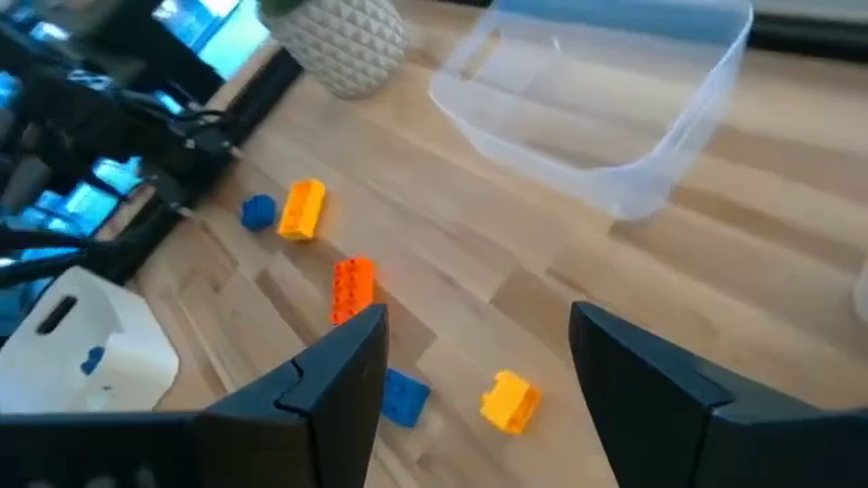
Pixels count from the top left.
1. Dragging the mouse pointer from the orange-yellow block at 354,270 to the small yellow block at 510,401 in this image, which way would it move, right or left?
right
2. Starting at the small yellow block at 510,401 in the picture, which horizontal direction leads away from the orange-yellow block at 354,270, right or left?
right
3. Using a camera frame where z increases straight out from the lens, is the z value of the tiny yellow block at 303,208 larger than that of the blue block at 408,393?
yes
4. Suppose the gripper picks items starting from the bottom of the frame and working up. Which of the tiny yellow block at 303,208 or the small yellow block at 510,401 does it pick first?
the small yellow block
